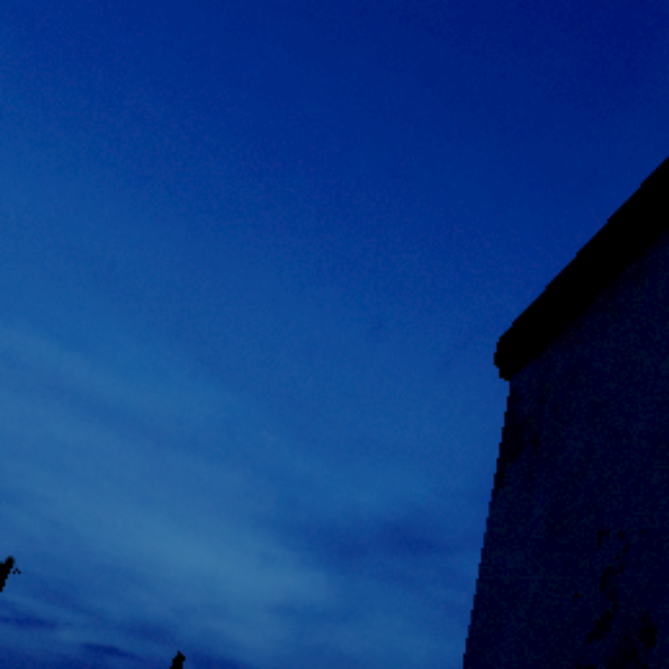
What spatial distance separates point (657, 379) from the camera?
281cm

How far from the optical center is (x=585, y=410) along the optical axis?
10.9 ft

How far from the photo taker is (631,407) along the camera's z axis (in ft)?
9.60

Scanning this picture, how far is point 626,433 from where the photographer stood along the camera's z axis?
2891 millimetres

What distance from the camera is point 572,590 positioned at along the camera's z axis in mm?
2842

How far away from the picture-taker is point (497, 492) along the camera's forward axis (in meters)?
3.98

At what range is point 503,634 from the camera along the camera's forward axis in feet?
10.8

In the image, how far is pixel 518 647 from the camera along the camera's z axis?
311 cm
